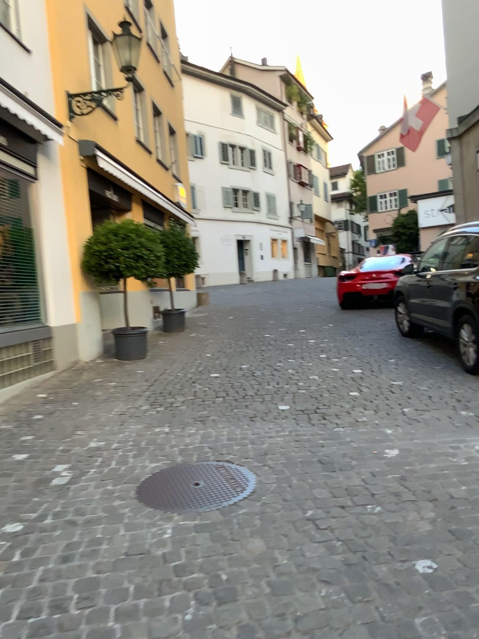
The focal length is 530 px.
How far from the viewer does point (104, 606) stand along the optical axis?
2.09 meters

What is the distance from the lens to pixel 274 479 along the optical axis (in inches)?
127

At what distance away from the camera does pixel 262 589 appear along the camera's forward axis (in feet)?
7.01

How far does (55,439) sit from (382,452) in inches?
99.8

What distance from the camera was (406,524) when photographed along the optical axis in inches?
103

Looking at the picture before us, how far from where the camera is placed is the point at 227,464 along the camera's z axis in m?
3.49

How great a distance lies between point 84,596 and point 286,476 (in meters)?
1.43

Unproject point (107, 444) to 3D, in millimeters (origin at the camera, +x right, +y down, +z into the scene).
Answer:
(-1005, 1009, 4039)

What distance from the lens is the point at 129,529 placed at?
8.87 feet

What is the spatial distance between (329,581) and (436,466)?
1.47 meters

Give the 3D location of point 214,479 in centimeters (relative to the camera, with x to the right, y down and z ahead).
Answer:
(-15, 103, 326)

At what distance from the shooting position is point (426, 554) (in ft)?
7.71

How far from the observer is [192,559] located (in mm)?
2383

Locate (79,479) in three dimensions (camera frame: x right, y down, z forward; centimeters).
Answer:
(-103, 108, 341)

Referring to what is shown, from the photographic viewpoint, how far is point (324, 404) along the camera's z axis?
478 centimetres
